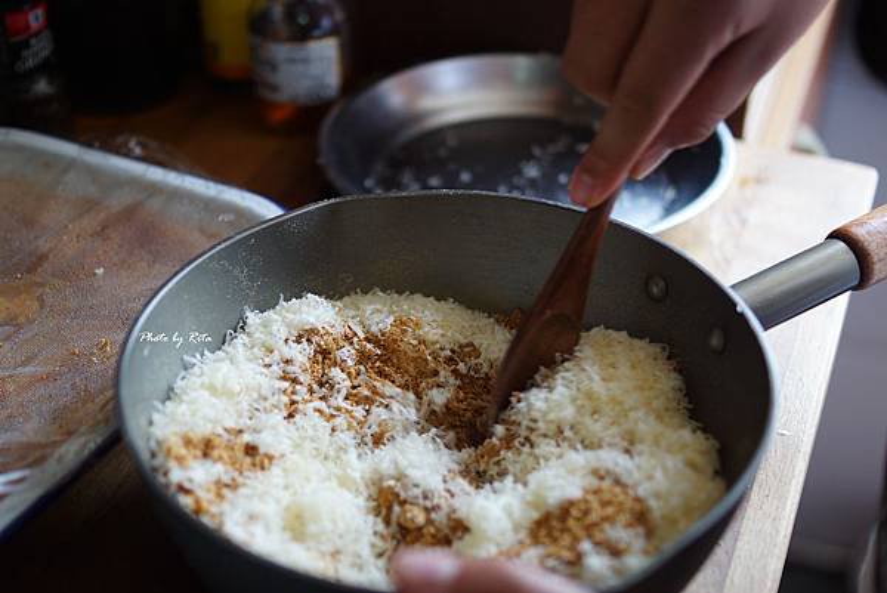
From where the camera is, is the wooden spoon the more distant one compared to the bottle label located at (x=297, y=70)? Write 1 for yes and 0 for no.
0
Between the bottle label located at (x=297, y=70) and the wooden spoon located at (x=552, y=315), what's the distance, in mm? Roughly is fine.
296 millimeters.
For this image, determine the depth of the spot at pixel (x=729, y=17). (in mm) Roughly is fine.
543 millimeters.
